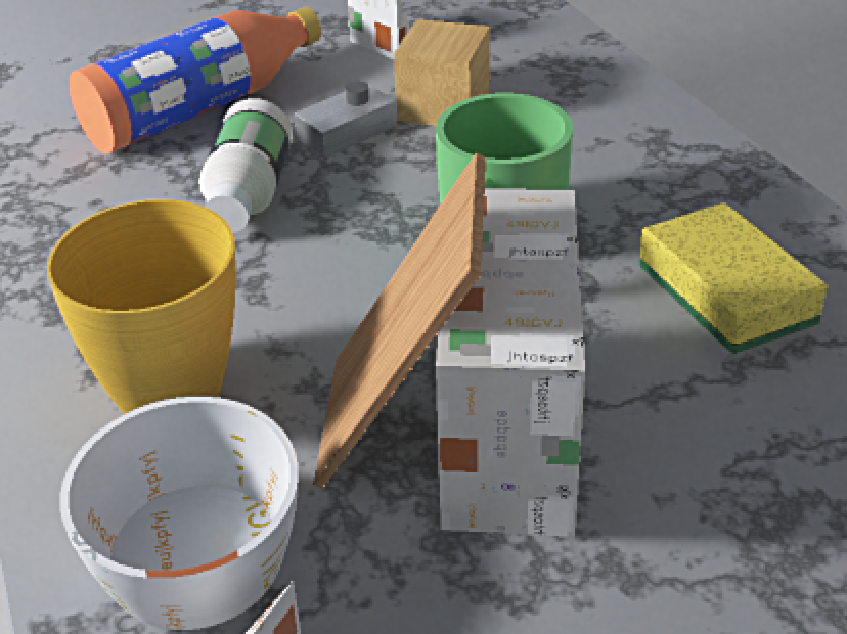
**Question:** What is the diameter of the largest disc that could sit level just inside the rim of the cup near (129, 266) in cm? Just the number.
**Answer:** 10

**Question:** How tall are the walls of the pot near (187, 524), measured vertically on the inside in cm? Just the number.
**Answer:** 5

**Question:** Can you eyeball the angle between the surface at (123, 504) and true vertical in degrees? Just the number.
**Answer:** 17

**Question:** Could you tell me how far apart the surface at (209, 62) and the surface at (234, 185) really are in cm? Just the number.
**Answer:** 15

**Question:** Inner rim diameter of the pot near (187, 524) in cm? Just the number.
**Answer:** 10

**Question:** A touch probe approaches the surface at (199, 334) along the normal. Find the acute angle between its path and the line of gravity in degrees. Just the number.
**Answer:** 82

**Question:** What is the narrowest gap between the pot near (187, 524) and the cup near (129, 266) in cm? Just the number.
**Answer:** 2

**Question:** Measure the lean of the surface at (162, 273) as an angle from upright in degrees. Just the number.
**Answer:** 11

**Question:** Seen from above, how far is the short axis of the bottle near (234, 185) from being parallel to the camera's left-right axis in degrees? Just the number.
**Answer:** 7

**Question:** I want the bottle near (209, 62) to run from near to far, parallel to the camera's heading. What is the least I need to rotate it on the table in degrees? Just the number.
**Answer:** 51

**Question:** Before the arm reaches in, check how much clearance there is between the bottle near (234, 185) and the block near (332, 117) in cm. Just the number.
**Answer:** 2

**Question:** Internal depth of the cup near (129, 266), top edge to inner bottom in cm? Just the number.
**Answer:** 9

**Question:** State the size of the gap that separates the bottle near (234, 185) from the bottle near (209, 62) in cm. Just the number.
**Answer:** 5

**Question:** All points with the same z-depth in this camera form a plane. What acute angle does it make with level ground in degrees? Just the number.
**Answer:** 50

